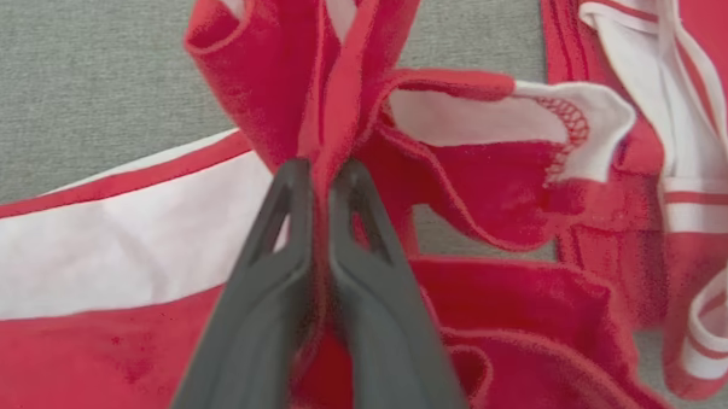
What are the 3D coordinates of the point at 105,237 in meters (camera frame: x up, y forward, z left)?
(-0.010, 0.184, 0.080)

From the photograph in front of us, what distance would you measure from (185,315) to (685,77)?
173 mm

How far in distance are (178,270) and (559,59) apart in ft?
0.49

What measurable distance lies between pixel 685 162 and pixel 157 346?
16.6cm

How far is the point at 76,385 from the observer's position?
171 mm

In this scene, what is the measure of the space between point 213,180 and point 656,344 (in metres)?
0.15

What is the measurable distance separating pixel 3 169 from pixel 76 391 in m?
0.09

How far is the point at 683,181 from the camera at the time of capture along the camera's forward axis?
0.593 feet

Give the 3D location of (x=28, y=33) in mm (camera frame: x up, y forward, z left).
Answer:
(68, 224, 135)

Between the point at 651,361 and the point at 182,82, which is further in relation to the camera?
the point at 182,82

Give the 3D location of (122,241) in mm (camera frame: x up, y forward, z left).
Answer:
(-11, 184, 75)

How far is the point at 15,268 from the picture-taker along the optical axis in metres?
0.18

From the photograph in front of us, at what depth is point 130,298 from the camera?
0.595 feet

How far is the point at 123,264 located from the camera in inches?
7.20

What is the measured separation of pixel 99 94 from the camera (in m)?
0.22

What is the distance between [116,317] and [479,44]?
15.6 centimetres

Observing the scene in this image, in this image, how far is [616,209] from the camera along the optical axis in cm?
18.6

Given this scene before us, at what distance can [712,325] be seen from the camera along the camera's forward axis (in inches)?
6.31

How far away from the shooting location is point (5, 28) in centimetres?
22.5
